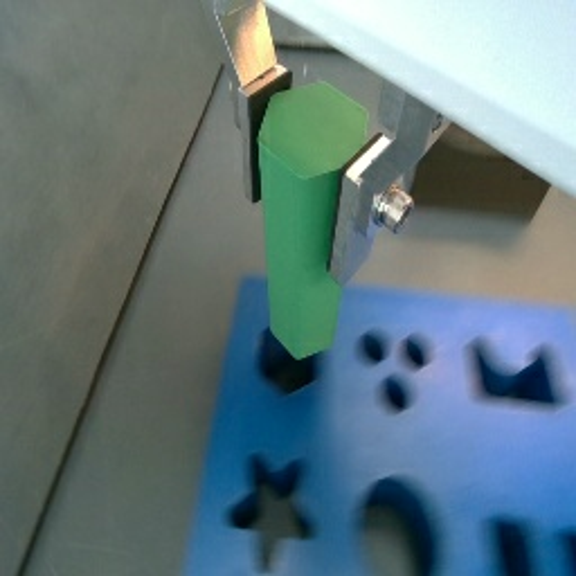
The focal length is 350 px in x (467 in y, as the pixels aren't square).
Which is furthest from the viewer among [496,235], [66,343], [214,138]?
[214,138]

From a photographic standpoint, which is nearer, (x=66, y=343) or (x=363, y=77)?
(x=66, y=343)

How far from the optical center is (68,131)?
0.305m

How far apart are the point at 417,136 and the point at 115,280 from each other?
0.924 ft

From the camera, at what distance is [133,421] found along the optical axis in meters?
0.270

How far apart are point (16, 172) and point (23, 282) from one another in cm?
6.6

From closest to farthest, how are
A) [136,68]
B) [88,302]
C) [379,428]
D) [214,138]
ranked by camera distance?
[379,428] < [88,302] < [136,68] < [214,138]

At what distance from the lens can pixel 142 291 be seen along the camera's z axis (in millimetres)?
328

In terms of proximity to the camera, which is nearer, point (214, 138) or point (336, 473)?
point (336, 473)

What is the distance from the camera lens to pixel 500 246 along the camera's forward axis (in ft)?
1.095

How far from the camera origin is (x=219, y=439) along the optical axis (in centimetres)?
21.1

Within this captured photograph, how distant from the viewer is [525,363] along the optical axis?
0.223 m

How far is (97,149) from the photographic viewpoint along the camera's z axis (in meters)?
0.325

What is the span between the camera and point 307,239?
140 mm

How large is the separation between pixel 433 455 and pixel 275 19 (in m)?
0.540

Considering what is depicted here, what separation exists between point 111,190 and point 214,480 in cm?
23.2

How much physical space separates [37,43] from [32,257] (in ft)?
0.479

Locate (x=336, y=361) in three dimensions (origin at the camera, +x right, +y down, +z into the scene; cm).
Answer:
(3.6, 3.5, 23.1)

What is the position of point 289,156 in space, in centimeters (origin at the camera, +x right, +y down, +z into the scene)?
(0.3, -3.6, 12.5)

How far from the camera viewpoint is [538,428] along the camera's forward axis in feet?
0.671

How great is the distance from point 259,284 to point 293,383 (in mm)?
64

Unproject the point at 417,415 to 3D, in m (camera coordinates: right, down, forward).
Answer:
(0.082, 0.056, 0.211)

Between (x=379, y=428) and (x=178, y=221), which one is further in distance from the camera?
(x=178, y=221)
